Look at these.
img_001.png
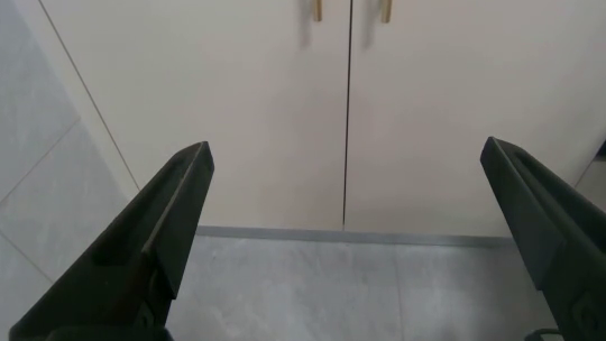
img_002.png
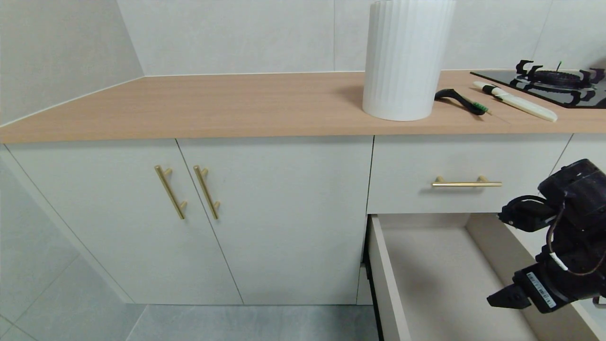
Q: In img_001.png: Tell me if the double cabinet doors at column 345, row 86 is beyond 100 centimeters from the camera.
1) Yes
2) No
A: 2) No
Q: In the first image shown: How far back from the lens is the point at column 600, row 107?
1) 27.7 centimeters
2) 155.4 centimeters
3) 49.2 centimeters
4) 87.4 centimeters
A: 3) 49.2 centimeters
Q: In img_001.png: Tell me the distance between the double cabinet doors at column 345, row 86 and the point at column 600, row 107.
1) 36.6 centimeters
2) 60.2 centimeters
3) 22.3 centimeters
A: 1) 36.6 centimeters
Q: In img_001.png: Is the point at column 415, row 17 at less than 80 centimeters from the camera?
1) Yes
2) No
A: 1) Yes
